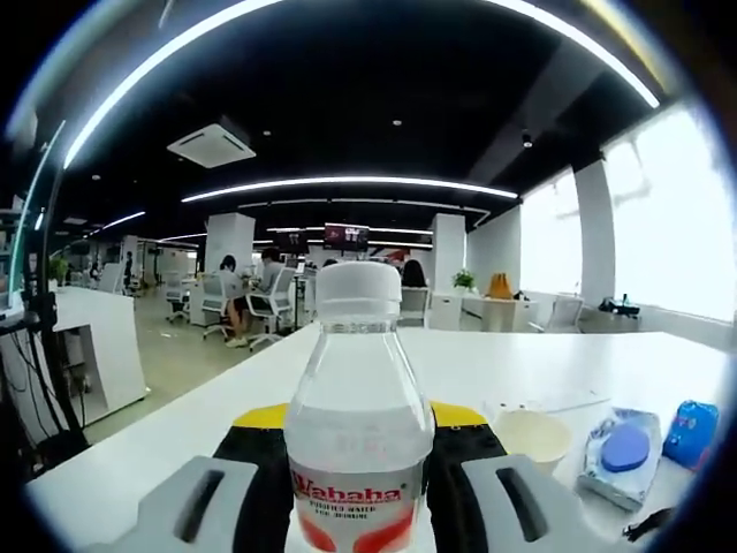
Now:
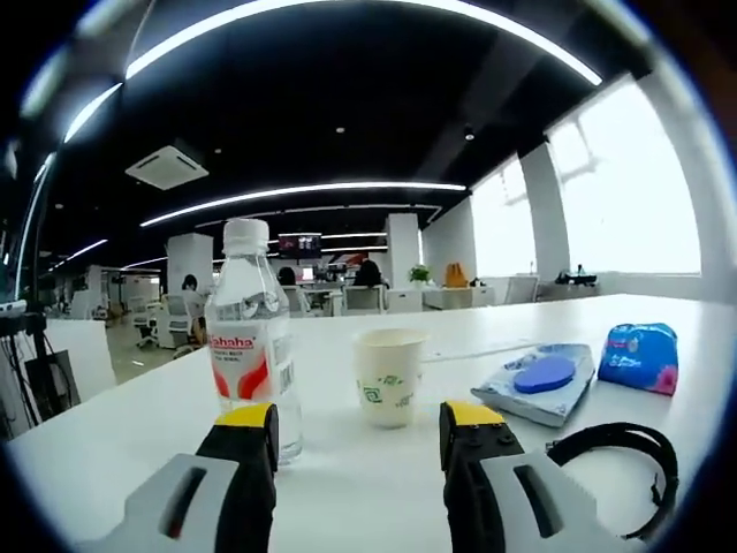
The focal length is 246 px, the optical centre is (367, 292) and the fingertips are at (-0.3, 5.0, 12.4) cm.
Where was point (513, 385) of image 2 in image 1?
[600, 460]
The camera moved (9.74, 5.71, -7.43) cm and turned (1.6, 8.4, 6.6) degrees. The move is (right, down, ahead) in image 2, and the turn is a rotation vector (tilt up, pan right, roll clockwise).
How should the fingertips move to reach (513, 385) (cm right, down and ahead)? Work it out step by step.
In image 1: (600, 460)
Lens distortion: too large to triangulate
Depth ≈ 21.6 cm
Right of the camera ≈ 15.6 cm
Down from the camera ≈ 10.0 cm
Offset = (right, down, depth) - fingertips = (15.6, 10.0, 21.6) - (-0.3, 5.0, 12.4) = (15.9, 5.0, 9.2) cm
Would closing now pinch that exact spot? no
